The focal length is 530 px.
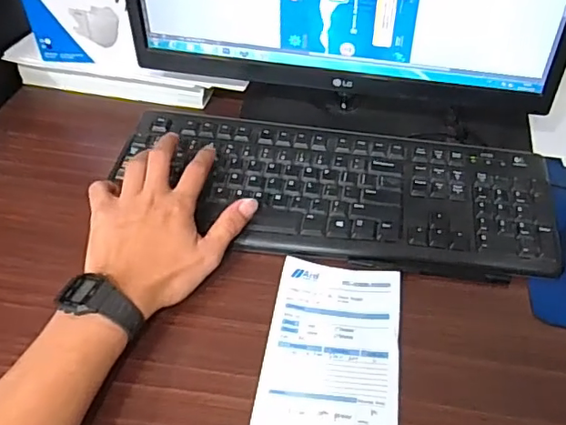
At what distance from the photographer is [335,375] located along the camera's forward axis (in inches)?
16.87

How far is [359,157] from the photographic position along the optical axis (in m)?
0.550

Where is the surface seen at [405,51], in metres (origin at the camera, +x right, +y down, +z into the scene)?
(0.120, -0.159, 0.502)

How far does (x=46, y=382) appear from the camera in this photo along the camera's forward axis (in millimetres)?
377

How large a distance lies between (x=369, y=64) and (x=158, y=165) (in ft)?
0.740

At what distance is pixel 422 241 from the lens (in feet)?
1.606

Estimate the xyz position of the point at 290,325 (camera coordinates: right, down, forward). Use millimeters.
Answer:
(8, 92, 456)

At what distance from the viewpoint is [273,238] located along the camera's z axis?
0.505 m

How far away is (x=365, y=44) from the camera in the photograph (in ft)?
1.668

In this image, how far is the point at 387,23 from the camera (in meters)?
0.488

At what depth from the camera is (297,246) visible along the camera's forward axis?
500mm

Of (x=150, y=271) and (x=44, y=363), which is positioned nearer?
(x=44, y=363)

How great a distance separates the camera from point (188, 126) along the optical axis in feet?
1.911

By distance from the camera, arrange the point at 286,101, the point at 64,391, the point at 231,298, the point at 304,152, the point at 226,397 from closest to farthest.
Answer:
the point at 64,391
the point at 226,397
the point at 231,298
the point at 304,152
the point at 286,101

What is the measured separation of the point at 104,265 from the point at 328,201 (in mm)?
202

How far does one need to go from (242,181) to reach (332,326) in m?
0.170

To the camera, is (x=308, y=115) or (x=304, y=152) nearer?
(x=304, y=152)

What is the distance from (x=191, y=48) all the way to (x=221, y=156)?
0.116 meters

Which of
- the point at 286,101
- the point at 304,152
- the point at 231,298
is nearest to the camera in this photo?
the point at 231,298

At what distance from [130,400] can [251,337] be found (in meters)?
0.096

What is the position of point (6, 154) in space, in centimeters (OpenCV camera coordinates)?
(-28.8, -6.5, 60.7)

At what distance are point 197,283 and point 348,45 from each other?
0.868ft

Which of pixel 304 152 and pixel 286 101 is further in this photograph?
pixel 286 101
